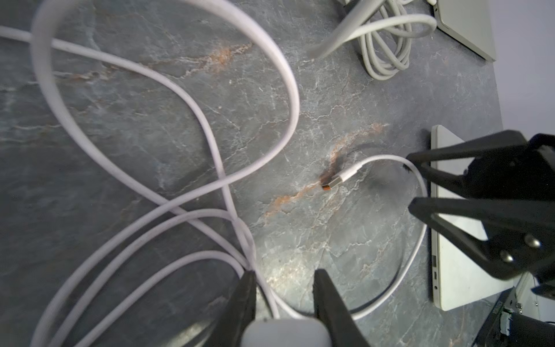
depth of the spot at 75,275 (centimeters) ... 8.2
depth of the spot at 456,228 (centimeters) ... 14.5
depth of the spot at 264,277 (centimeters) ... 12.7
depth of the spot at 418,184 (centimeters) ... 24.2
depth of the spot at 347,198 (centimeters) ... 17.5
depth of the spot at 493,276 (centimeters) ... 14.0
